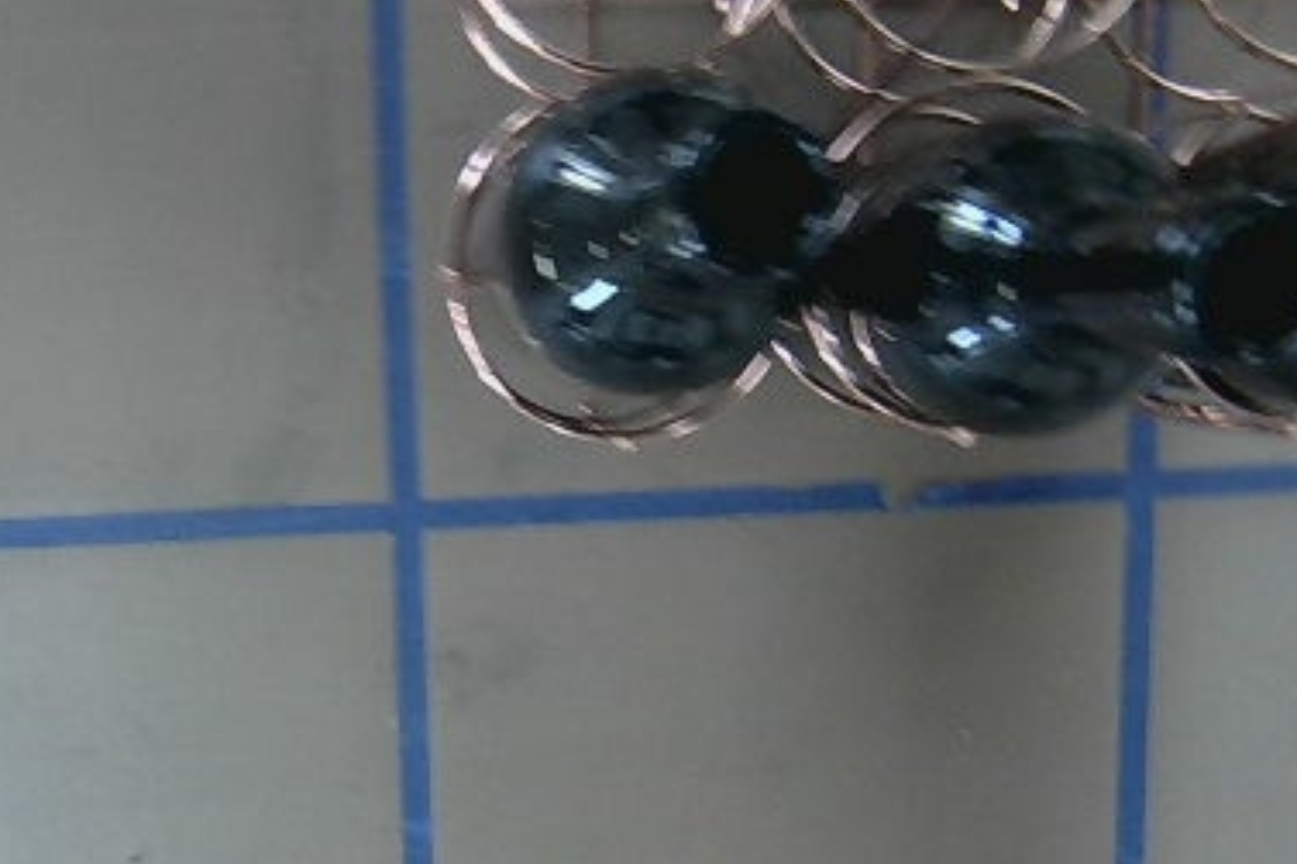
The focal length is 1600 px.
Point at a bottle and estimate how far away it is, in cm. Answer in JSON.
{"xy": [669, 208], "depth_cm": 32.4}
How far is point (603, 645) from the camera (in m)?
0.519
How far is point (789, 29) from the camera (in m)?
0.489
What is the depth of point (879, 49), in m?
0.492
